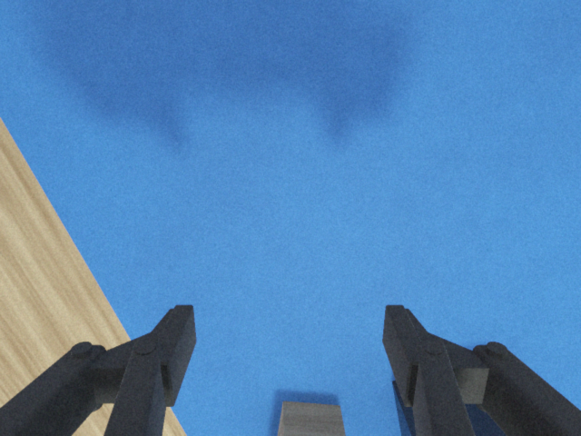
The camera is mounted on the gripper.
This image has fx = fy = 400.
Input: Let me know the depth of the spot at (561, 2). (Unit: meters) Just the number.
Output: 0.165
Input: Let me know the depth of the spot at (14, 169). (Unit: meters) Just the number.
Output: 0.183
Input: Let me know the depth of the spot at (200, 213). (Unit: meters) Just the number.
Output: 0.193
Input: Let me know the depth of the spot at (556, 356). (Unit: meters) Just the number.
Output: 0.231
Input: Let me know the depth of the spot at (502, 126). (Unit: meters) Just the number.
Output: 0.183
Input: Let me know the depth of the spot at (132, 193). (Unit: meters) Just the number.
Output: 0.188
